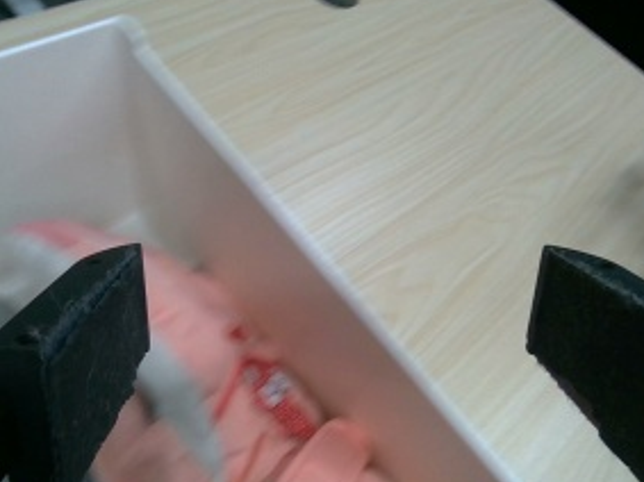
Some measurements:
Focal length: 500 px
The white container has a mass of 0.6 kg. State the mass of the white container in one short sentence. The white container has a mass of 0.6 kg.
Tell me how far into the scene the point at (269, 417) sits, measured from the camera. 24.7 centimetres
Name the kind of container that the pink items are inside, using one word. Box
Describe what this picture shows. A white open box holding soft-looking pink and grey items, one with a red patterned patch, sits on a light wood-grain surface, with two dark gripper fingers at the edges of the view.
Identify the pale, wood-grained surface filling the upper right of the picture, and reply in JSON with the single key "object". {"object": "table"}
